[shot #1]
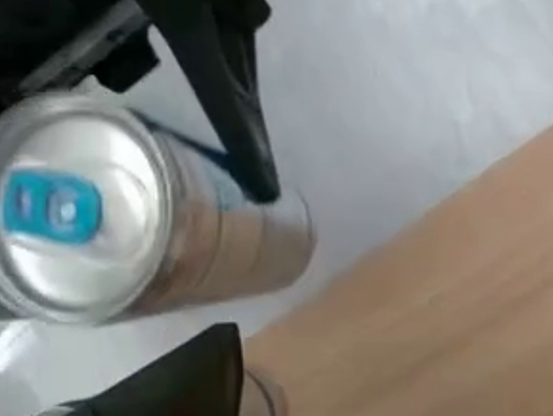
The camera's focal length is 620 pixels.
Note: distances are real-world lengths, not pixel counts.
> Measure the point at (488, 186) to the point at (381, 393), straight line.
Going straight from the point at (488, 186) to the point at (381, 393) covers 0.120 m.
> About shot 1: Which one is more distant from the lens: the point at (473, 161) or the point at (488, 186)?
For the point at (473, 161) versus the point at (488, 186), the deeper object is the point at (473, 161).
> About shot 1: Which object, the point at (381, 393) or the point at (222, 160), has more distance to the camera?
When the point at (381, 393) and the point at (222, 160) are compared by camera distance, the farther is the point at (381, 393).
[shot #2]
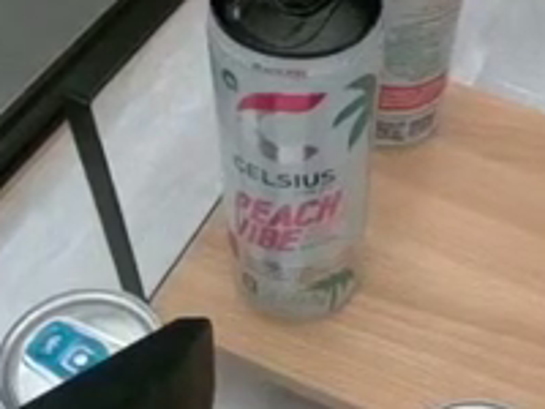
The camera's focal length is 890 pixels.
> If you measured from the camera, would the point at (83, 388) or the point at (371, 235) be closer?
From the camera's viewpoint, the closer of the point at (83, 388) and the point at (371, 235) is the point at (83, 388).
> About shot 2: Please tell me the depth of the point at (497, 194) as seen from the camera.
In camera coordinates, the point at (497, 194) has a depth of 0.423 m.
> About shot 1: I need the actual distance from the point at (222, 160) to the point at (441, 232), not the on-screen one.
distance from the point at (222, 160) to the point at (441, 232) is roughly 0.154 m
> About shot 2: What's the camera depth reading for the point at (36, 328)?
From the lens, the point at (36, 328) is about 0.286 m away.
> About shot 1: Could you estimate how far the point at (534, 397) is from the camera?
As far as I can tell, the point at (534, 397) is 0.281 m from the camera.
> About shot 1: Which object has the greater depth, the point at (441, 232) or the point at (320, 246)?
Of the point at (441, 232) and the point at (320, 246), the more distant from the viewpoint is the point at (320, 246).
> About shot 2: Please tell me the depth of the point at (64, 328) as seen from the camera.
Looking through the camera, the point at (64, 328) is about 0.286 m away.
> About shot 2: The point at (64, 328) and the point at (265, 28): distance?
The point at (64, 328) and the point at (265, 28) are 0.113 m apart.
